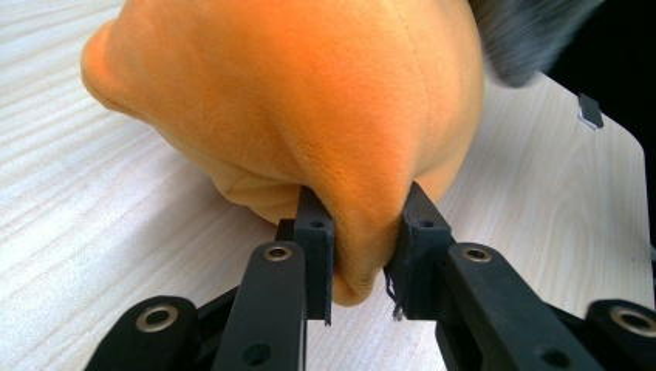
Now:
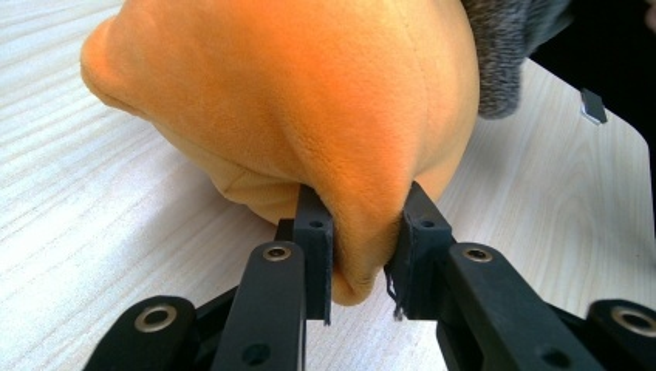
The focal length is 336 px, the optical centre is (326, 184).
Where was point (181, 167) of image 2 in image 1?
[184, 167]
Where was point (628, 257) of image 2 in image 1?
[624, 260]
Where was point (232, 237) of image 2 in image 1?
[235, 237]
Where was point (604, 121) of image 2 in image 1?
[600, 125]
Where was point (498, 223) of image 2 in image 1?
[497, 225]
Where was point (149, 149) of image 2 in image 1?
[151, 149]
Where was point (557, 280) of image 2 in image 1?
[555, 281]
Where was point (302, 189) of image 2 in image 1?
[302, 190]
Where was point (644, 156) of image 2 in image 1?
[639, 161]
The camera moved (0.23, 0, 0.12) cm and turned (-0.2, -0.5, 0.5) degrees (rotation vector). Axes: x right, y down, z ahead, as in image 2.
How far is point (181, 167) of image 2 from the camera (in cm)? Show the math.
Same point in image 1: (184, 167)
Lens distortion: small
With the camera's turn undone = (184, 167) rotated by (0.2, 0.5, -0.5) degrees = (187, 167)
Shift in x = 187 − 181 = 6 px, too small to triangulate
Estimated depth ≈ 15.6 cm
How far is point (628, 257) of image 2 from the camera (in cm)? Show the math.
Same point in image 1: (624, 260)
Lens distortion: small
With the camera's turn undone = (624, 260) rotated by (0.2, 0.5, -0.5) degrees = (630, 257)
Shift in x = 630 − 628 = 2 px, too small to triangulate
Estimated depth ≈ 22.0 cm
